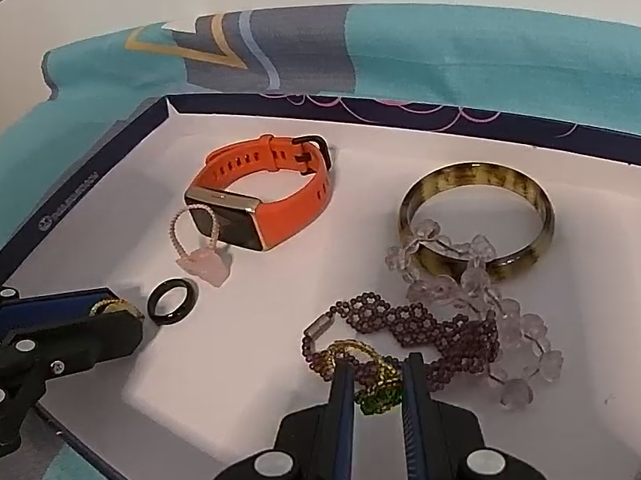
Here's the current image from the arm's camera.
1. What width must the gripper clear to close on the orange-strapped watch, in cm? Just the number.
5.2
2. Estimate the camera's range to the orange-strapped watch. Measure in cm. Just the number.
18.7
